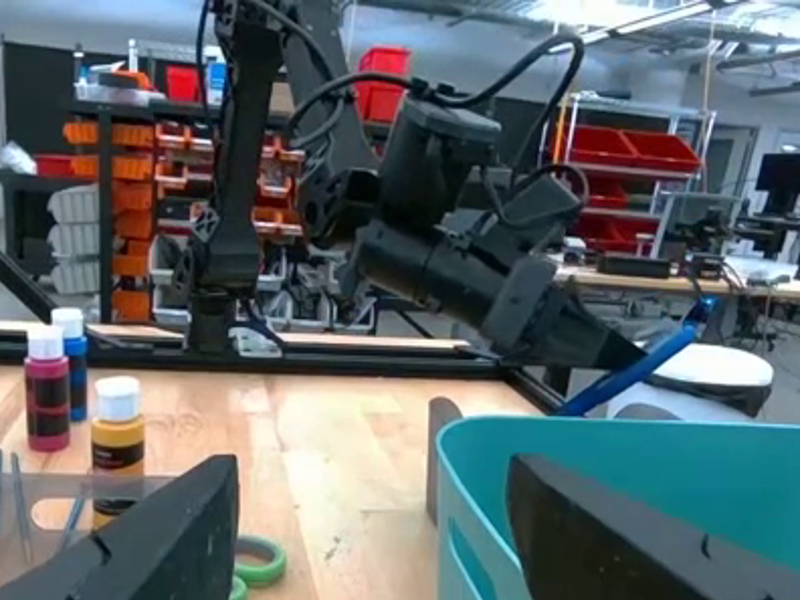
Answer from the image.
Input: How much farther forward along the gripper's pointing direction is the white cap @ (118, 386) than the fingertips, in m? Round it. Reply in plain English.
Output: The along-axis distance from the fingertips to the white cap @ (118, 386) works out to 0.30 m.
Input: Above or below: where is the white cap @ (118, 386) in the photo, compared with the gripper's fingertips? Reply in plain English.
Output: The white cap @ (118, 386) appears above the gripper's fingertips in the photo.
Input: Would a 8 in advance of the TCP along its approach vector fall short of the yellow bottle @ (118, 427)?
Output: yes
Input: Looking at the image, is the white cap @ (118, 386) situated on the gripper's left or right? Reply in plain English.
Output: Measured against the claw, the white cap @ (118, 386) lies left.
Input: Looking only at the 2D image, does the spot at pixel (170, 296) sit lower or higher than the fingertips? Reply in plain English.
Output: In the 2D image, the spot at pixel (170, 296) appears higher than the fingertips.
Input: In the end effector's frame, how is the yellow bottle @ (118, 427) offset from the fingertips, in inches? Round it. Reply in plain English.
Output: Using the gripper's own axes, the move from the fingertips to the yellow bottle @ (118, 427) is 5 in to the left, 5 in down and 11 in forward.
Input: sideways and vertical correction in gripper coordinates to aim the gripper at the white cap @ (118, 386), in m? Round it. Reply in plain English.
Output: The alignment correction needed for the white cap @ (118, 386) in the gripper's own frame is 0.14 m to the left and 0.11 m down.
